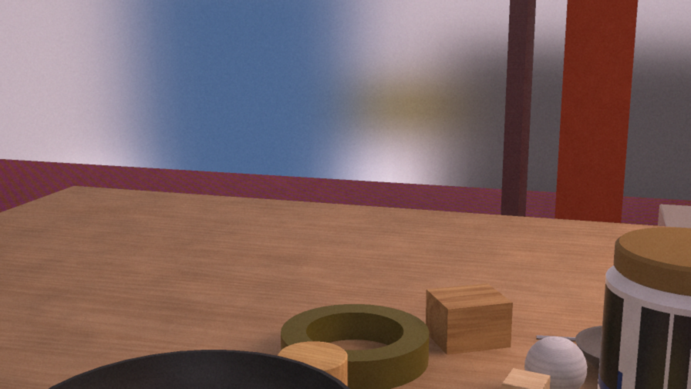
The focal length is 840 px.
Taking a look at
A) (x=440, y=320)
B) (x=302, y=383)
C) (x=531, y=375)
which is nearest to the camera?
(x=302, y=383)

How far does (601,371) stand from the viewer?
0.461m

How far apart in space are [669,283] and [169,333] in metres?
0.433

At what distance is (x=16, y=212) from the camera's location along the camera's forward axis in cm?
110.7

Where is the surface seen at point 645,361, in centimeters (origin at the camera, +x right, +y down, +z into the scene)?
(15.2, 8.5, 42.7)

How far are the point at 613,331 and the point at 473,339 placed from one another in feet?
0.762

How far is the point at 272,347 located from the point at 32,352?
0.626ft

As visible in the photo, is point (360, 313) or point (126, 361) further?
point (360, 313)

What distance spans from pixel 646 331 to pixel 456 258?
48.7 cm

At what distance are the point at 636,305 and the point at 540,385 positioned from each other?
5.83 inches

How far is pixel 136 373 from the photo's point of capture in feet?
1.721

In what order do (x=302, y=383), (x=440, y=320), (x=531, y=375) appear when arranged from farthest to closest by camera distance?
(x=440, y=320)
(x=531, y=375)
(x=302, y=383)

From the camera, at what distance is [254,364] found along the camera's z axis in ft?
1.748

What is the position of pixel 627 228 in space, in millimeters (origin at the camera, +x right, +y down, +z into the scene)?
(344, 42, 1027)

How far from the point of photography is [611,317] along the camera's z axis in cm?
44.6

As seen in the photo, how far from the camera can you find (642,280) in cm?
42.5

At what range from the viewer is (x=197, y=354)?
536 mm

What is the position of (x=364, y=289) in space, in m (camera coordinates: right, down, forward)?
(0.018, 0.092, 0.816)

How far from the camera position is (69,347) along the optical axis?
2.232ft

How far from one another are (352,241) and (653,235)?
53.6 centimetres

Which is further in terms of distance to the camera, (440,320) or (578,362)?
(440,320)

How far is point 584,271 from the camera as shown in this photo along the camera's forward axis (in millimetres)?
868

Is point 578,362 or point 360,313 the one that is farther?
point 360,313
